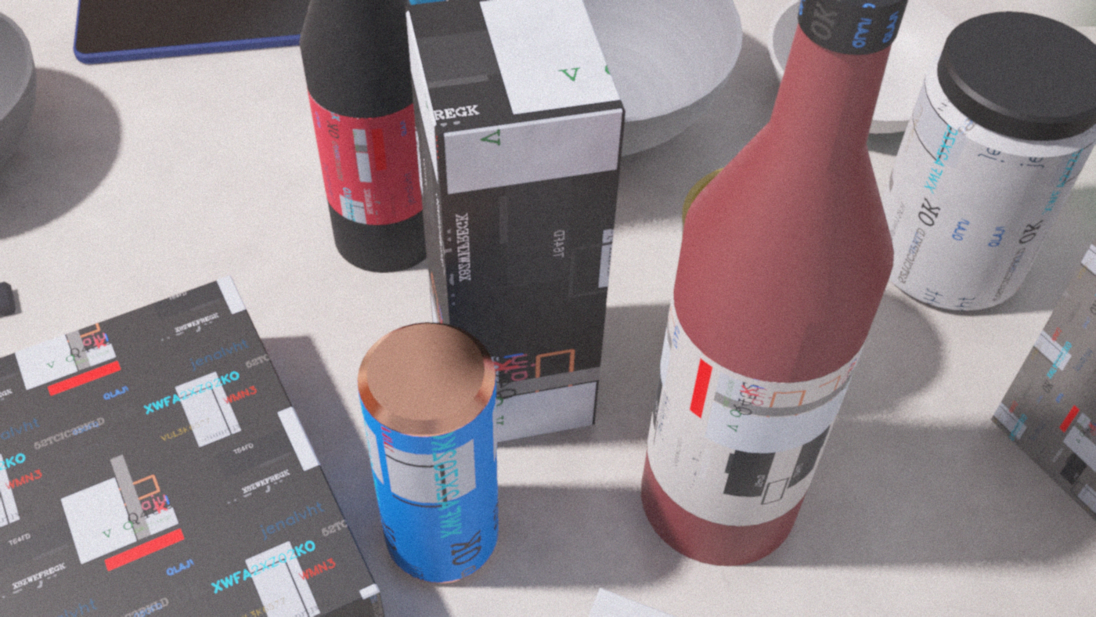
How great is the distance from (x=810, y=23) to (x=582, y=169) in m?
0.128

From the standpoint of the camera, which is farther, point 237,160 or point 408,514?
point 237,160

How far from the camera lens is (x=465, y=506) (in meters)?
0.495

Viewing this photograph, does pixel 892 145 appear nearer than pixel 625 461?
No

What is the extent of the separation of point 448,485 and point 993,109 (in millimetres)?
301

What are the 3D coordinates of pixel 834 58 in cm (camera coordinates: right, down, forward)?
(8.4, -7.3, 35.0)

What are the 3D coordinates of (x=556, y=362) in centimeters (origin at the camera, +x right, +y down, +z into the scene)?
(0.4, 2.5, 55.2)

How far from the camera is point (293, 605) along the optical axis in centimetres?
48.3

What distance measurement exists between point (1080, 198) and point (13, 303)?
1.989ft

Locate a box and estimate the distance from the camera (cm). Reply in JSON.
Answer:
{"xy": [519, 194], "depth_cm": 45.8}

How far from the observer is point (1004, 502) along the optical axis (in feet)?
1.905

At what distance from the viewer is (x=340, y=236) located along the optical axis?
2.133 ft

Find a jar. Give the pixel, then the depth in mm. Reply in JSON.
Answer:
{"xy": [989, 157], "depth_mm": 562}

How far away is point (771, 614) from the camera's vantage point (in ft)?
1.779

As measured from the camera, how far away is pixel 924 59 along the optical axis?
765 millimetres

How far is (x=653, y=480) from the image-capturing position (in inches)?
21.42

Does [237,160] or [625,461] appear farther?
[237,160]

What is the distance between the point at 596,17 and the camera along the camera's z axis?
2.519ft

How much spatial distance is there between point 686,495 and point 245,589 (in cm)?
18.9
